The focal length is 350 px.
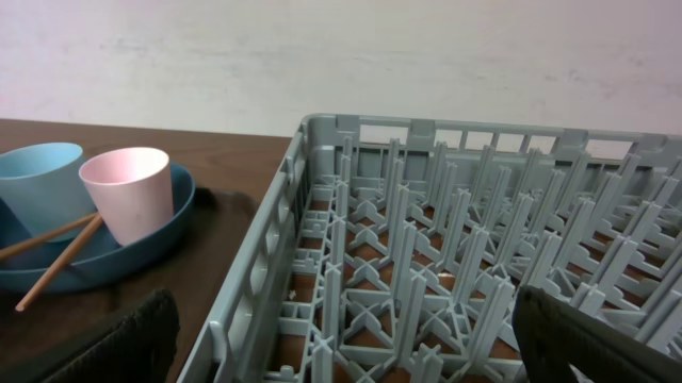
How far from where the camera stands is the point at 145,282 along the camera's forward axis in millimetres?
314

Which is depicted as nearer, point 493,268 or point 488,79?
point 493,268

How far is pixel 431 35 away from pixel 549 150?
23.0 cm

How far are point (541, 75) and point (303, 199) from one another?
409 mm

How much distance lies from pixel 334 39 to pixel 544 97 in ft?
1.096

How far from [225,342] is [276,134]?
47.2 cm

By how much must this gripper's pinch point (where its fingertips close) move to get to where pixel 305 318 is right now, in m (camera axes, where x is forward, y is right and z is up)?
(0.184, -0.026, -0.069)

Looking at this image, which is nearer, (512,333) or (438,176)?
(512,333)

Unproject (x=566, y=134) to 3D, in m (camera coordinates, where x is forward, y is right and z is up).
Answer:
(0.381, 0.254, 0.062)

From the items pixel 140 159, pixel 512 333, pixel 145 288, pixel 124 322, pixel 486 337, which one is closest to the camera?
pixel 124 322

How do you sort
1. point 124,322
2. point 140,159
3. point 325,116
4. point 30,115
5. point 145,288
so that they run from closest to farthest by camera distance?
point 124,322, point 145,288, point 140,159, point 325,116, point 30,115

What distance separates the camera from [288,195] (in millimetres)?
314

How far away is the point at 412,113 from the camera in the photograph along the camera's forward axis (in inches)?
22.12

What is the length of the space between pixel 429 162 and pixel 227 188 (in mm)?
263

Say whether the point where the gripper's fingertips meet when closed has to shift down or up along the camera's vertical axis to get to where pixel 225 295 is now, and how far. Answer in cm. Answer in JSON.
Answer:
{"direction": "down", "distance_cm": 2.0}

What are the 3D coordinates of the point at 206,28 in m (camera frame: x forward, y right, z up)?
(0.530, -0.203, 0.250)

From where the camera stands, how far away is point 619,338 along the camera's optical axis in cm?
6.5

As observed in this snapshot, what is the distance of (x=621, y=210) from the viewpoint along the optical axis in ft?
1.290

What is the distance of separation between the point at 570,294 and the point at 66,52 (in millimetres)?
778

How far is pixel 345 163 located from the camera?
1.345ft

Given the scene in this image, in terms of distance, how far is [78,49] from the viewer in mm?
564

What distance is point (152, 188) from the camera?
308 mm

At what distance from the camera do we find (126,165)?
340 millimetres

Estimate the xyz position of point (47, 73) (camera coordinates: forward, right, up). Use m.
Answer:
(0.592, -0.502, 0.201)

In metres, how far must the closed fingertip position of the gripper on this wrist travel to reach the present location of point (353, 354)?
0.173

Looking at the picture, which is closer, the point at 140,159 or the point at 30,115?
the point at 140,159

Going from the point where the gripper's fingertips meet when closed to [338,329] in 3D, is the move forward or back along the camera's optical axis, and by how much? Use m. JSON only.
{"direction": "forward", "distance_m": 0.145}
